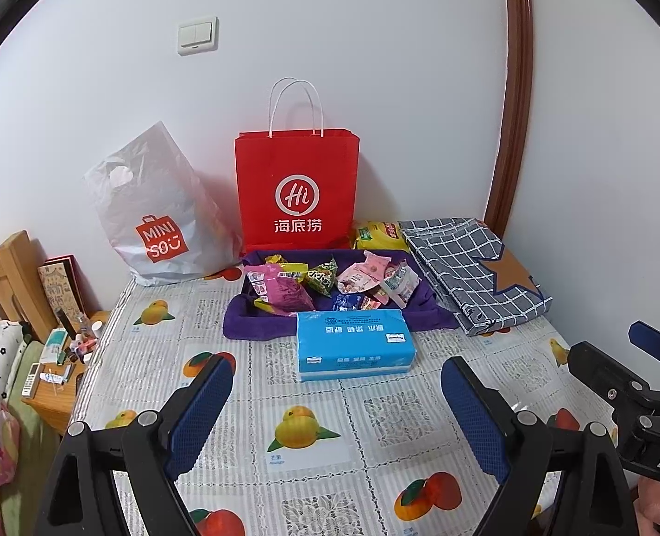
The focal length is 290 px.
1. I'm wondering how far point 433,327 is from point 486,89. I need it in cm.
Approximately 64.5 cm
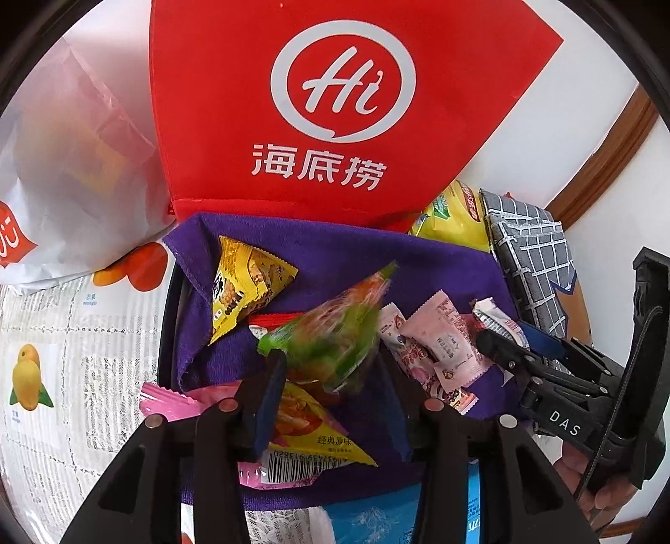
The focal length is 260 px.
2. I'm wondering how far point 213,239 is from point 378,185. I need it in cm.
Approximately 13.8 cm
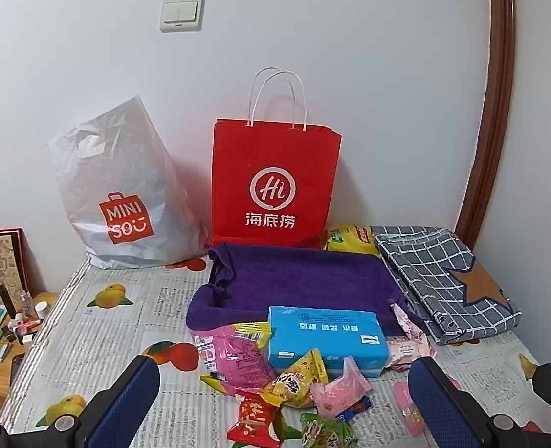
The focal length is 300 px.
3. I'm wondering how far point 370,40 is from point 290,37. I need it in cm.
Approximately 18.4 cm
